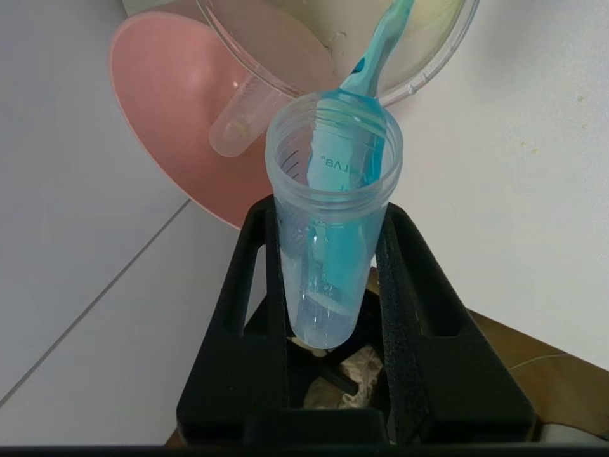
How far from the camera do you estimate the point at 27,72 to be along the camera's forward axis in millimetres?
248

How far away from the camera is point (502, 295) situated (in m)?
0.314

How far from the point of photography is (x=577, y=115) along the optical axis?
191mm

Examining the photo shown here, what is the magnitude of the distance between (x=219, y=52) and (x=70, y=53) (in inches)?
4.19

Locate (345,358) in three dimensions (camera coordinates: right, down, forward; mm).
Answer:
(90, 289, 911)

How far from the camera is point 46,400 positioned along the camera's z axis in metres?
0.346

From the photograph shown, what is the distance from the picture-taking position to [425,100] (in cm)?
22.4

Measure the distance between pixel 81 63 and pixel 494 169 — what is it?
27.9 centimetres

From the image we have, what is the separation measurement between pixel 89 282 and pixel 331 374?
0.650 metres

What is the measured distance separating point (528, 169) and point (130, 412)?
462 millimetres

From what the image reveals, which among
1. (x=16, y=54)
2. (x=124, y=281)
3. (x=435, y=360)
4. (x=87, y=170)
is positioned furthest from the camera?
(x=124, y=281)

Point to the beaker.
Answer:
(434,66)

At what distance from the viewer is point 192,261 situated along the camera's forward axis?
474 millimetres

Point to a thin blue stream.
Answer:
(377, 57)

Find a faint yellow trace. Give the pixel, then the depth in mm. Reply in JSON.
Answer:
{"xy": [236, 130], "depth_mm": 263}

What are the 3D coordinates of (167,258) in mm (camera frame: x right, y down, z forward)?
(-146, 32, 432)

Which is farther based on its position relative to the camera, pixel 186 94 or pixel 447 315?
pixel 186 94

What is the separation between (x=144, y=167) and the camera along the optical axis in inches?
14.29

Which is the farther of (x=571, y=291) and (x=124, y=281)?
(x=124, y=281)

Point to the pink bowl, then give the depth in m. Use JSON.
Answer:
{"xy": [170, 107], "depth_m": 0.264}

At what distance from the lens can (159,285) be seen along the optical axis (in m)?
0.435
